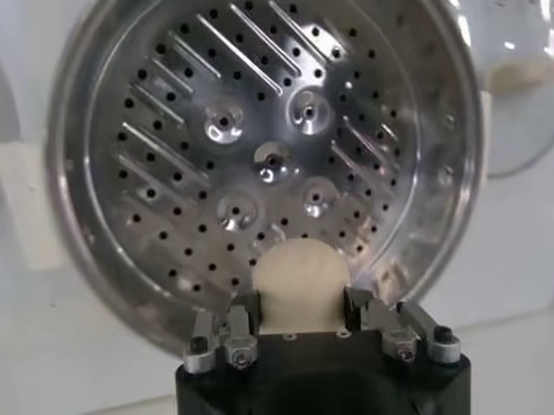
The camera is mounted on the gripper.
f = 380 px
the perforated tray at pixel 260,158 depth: 31.3 cm
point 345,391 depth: 12.7 cm
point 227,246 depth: 32.4 cm
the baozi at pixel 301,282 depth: 22.3 cm
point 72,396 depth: 46.4 cm
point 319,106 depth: 31.5 cm
